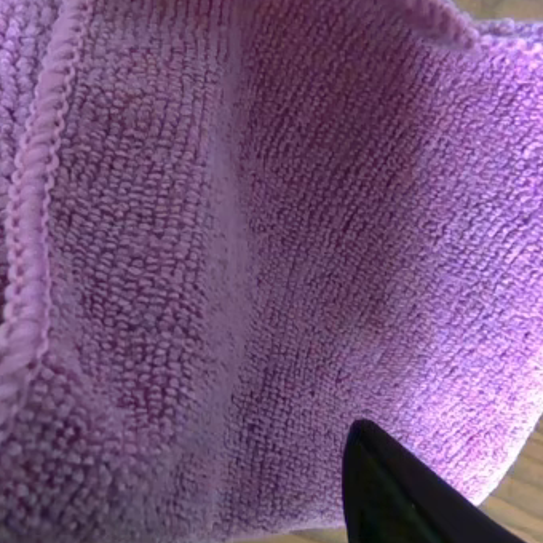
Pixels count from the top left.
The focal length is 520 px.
**Distance of the purple cloth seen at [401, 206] from the gripper fingertips? Answer in a sentence.**
The purple cloth is located 8.4 cm from the end effector's fingertips.

